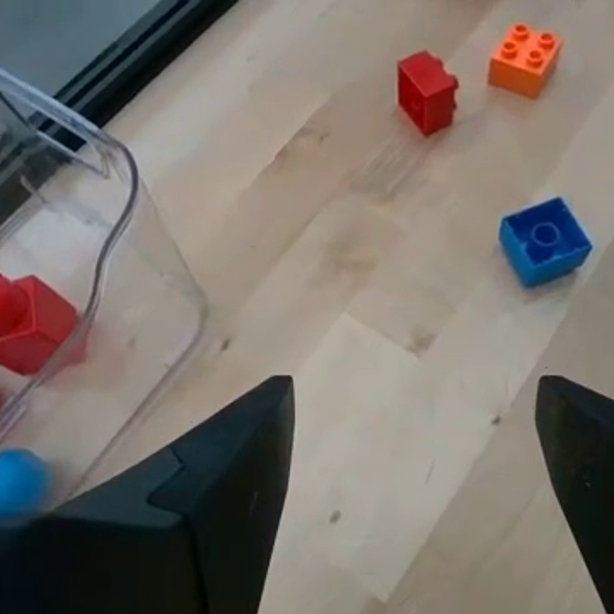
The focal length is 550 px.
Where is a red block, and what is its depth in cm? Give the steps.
Position in the image: (427, 84)
Edge pixels: (402, 60), (451, 121)
Apparent size = sqrt((451 - 402)^2 + (121 - 60)^2) = 78 px
Real size: about 4.3 cm
Depth = focal length * real size / apparent size = 550 * 4.3 / 78 = 30.3 cm
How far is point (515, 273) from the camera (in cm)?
28.0
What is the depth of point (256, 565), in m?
0.086
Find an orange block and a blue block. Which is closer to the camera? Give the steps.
Orange block: at (524, 57), depth: about 31.7 cm
Blue block: at (544, 239), depth: about 27.4 cm
Comparison: 27.4 < 31.7
Closer to the camera: blue block
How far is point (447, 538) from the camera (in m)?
0.236
